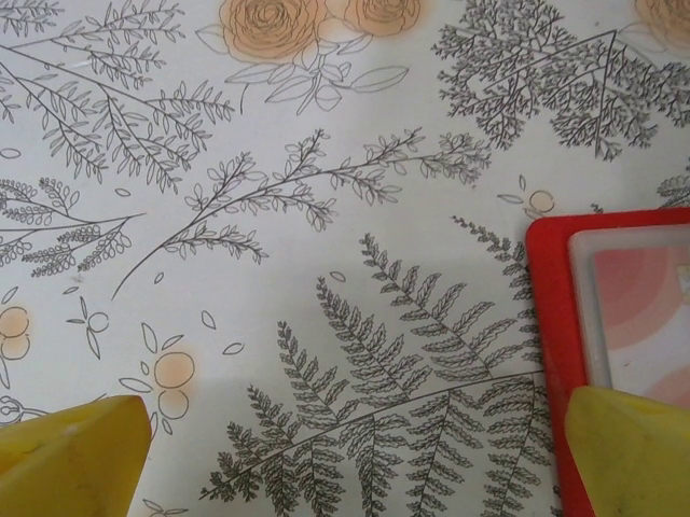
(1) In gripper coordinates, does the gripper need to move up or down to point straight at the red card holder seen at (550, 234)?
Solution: It's up.
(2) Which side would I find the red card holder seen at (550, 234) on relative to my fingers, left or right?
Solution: Hmm, right.
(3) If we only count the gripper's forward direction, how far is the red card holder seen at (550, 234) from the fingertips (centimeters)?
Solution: Looks like 4.4 centimeters.
